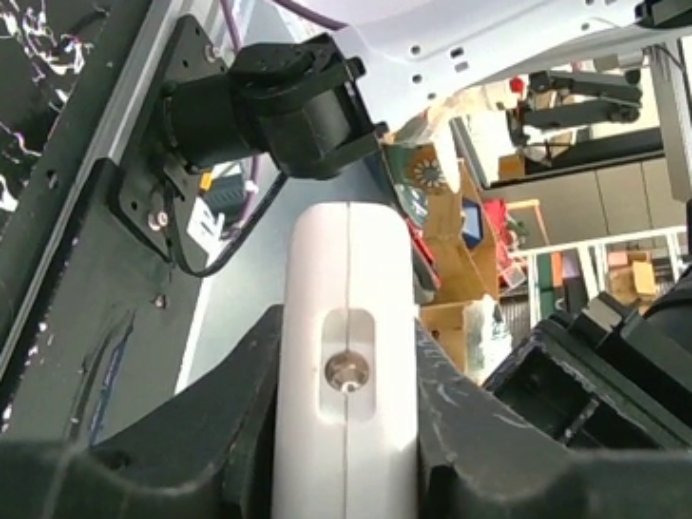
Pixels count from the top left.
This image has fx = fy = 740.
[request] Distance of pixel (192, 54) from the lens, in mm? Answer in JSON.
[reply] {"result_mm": 566}
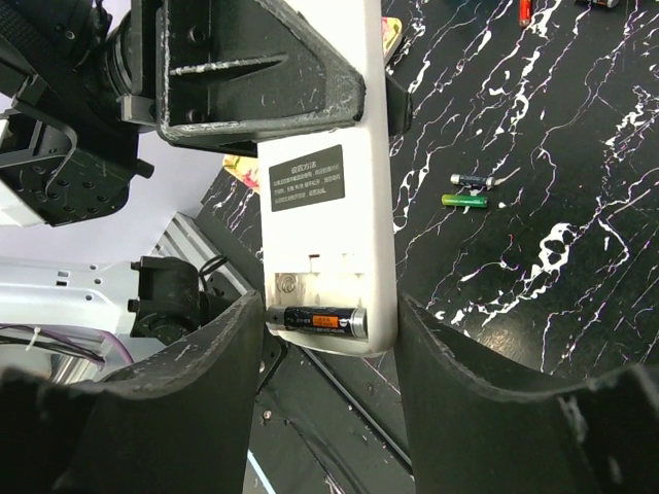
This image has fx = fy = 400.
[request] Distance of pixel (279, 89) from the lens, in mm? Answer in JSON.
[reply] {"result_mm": 131}
